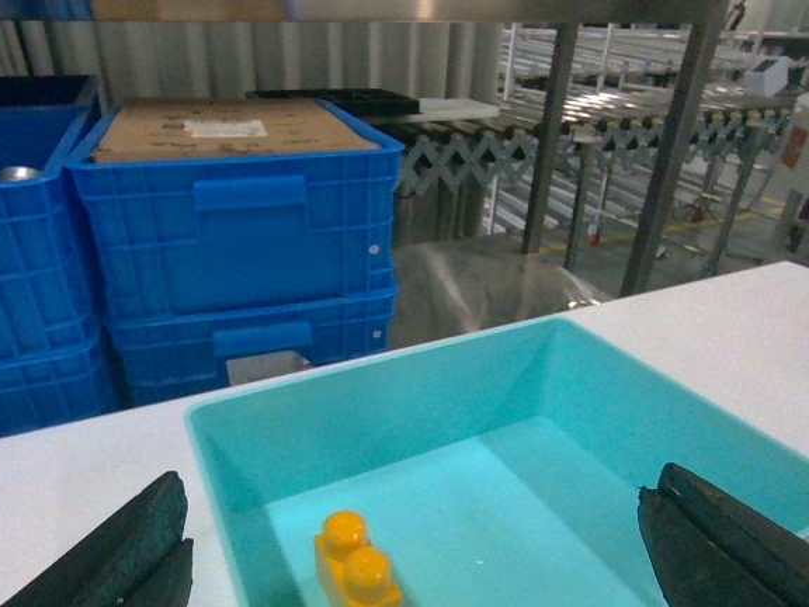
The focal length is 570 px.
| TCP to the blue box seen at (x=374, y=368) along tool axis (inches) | 11 |
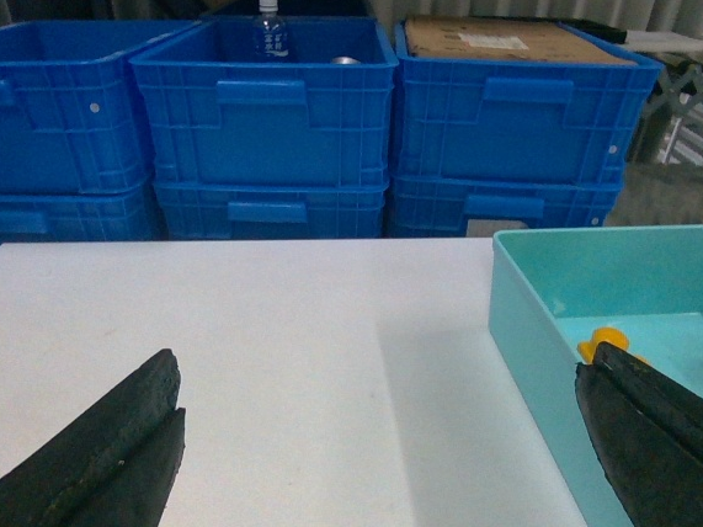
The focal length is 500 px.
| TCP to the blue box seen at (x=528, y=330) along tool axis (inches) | 9 |
